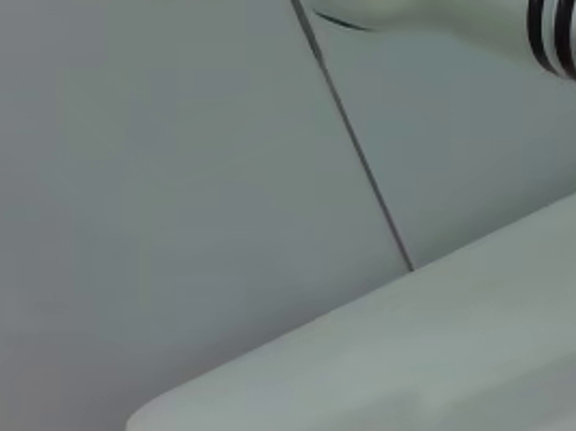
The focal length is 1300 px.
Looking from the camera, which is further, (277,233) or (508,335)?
(277,233)

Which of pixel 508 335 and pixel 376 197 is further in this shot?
pixel 376 197

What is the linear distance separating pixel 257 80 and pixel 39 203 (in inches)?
6.41

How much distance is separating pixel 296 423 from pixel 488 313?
0.439ft

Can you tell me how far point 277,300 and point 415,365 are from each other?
0.172 meters

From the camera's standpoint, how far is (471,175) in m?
0.912

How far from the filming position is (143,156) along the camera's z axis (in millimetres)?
859

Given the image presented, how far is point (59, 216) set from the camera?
856 millimetres

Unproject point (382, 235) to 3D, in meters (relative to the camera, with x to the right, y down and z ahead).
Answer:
(0.066, 0.014, 0.902)

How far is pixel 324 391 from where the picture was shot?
0.759 metres

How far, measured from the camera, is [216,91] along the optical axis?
860 mm

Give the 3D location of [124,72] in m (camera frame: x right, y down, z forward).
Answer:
(-0.106, -0.093, 0.846)

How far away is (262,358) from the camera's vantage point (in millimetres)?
856

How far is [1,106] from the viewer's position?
83.6 centimetres

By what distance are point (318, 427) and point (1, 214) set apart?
0.270m

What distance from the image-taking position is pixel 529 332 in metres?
0.720

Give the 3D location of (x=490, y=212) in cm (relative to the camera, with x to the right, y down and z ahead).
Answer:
(14.3, -0.2, 91.9)

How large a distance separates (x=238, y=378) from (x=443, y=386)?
178 millimetres

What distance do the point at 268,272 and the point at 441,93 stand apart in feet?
0.564

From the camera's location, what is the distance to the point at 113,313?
873 millimetres
